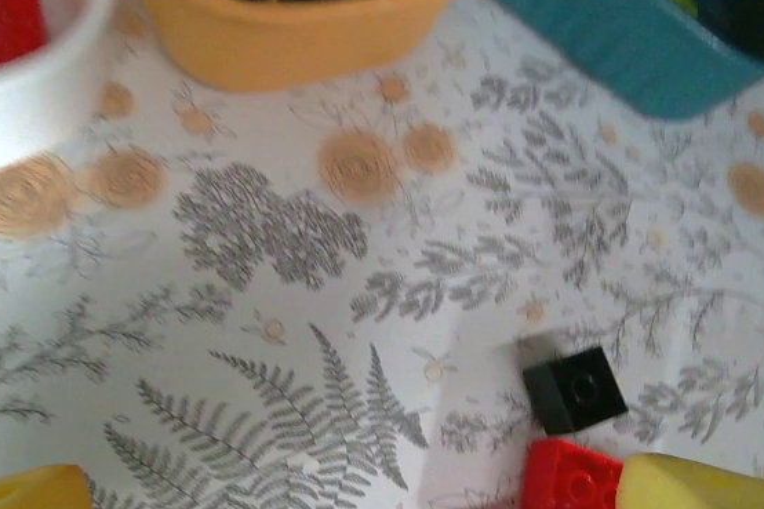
Input: If you had to point to where the orange tray near <237, 44> isn't, would you point right or left of centre?
Output: right
Input: To centre the dark teal tray near <628, 35> by extending the frame, which side should I extend, right or left?
Output: right
